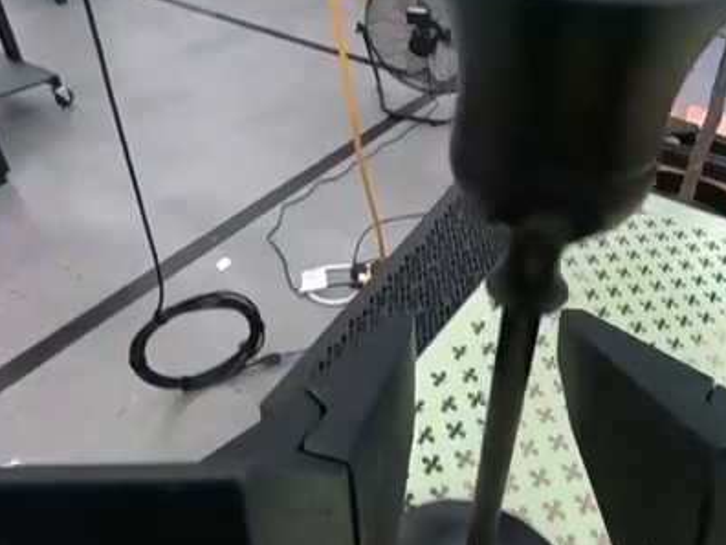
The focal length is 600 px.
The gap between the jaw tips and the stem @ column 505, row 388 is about 0.7 in.
